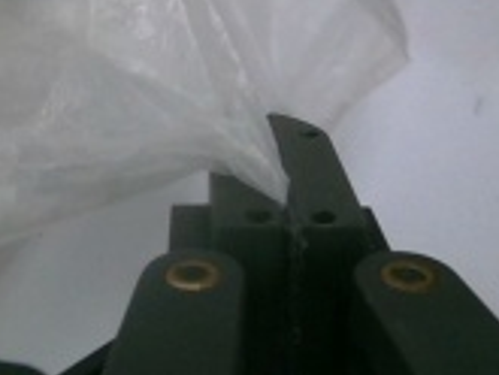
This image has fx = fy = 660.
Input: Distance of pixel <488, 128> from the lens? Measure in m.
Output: Approximately 0.16 m.
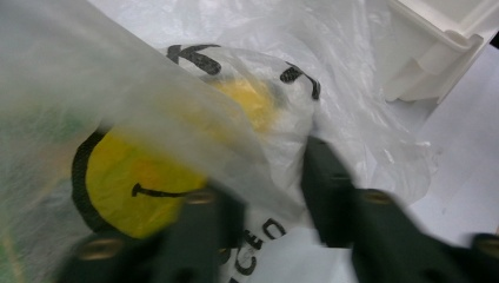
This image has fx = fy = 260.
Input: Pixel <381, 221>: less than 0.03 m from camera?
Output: No.
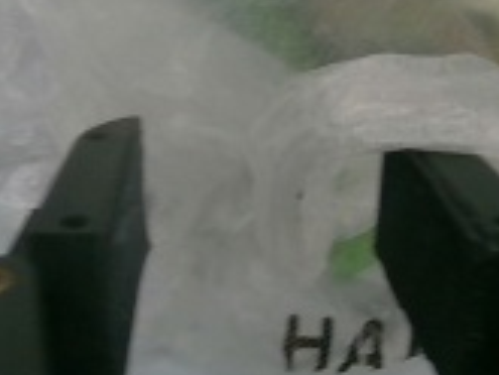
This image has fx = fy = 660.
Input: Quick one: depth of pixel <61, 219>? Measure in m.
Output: It's 0.08 m away.
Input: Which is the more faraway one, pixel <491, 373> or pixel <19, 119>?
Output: It's pixel <19, 119>.
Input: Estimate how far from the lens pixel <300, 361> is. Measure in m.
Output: I'd estimate 0.17 m.
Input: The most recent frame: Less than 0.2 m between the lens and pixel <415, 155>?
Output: Yes.
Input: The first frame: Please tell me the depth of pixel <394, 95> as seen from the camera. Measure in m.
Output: Close to 0.16 m.
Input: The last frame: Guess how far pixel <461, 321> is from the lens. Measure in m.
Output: Pixel <461, 321> sits about 0.08 m away.
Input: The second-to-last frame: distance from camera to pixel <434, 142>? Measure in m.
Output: Around 0.23 m.
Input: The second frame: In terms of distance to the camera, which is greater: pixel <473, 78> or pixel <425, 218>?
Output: Pixel <473, 78> is the more distant one.
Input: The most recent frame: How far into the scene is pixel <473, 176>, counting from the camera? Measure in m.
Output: The depth is 0.09 m.
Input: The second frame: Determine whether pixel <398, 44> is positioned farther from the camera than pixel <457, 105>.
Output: No.
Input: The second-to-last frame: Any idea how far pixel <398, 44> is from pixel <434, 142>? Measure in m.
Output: About 0.10 m, straight-line.
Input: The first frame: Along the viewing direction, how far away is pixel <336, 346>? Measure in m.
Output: 0.08 m from the camera.
